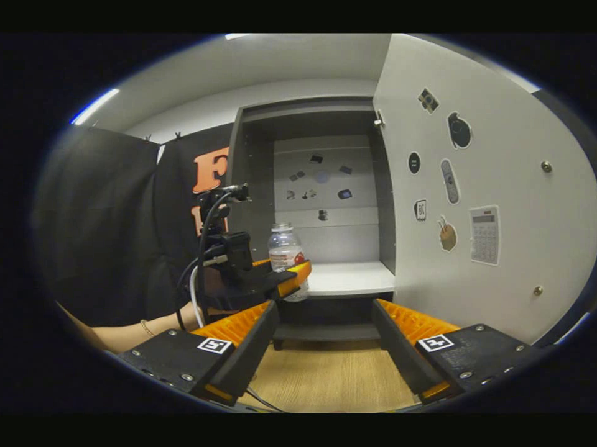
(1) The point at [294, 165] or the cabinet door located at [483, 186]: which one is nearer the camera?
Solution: The cabinet door located at [483, 186]
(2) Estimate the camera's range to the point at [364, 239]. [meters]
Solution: 0.654 m
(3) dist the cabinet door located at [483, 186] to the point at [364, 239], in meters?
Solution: 0.569 m
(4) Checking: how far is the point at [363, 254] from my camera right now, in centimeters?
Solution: 65.5 cm
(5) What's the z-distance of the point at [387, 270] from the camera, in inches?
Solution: 19.9 in
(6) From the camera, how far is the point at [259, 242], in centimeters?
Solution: 56.1 cm
